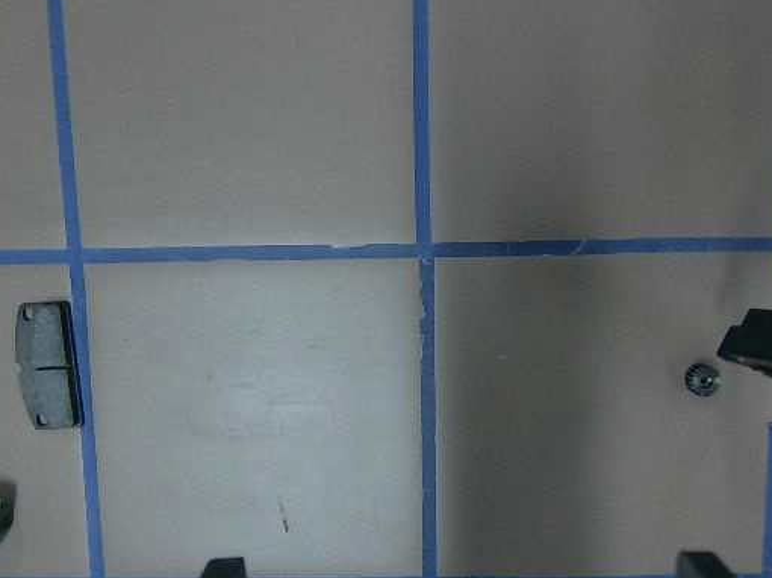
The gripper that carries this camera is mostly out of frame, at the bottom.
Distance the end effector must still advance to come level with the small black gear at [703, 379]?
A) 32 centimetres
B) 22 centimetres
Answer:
A)
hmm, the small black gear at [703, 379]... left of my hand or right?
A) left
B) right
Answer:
B)
